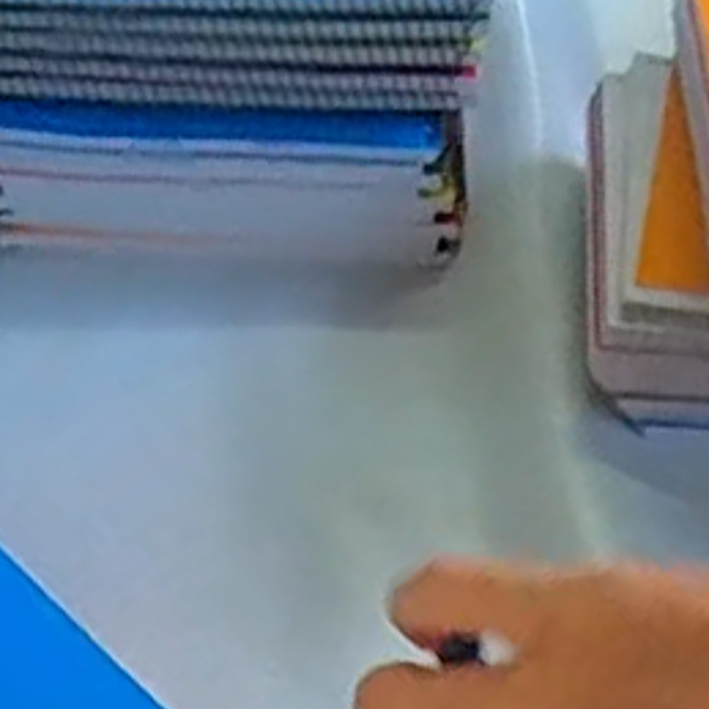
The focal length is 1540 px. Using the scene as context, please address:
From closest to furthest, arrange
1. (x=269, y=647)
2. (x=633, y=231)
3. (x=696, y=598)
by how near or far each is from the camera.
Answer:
(x=696, y=598), (x=269, y=647), (x=633, y=231)

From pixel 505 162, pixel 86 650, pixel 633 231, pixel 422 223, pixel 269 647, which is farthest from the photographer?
pixel 505 162

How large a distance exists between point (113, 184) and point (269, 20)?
0.106m

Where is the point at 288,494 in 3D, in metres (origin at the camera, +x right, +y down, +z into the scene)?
(-0.026, 0.055, 0.604)

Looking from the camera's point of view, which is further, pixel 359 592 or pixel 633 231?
pixel 633 231

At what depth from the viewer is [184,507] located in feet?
1.963

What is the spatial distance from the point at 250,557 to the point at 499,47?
0.445 meters

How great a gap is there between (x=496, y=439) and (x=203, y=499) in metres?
0.122

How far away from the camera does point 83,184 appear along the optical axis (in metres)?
0.710

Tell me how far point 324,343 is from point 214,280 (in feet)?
0.204

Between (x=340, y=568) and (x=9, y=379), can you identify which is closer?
(x=340, y=568)

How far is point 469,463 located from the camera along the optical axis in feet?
2.012

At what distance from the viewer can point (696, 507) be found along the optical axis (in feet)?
1.949

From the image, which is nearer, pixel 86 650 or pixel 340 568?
pixel 86 650

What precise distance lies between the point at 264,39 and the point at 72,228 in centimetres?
12.4

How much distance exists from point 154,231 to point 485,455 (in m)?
0.197

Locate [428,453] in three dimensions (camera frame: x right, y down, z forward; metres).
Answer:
(0.030, 0.040, 0.619)

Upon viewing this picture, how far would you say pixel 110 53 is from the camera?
696 millimetres

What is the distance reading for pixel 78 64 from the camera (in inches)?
27.64

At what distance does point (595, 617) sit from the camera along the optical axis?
0.291m

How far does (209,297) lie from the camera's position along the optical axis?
0.690 m

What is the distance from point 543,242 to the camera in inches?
28.90

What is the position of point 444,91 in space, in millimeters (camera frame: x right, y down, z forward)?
(40, -116, 693)
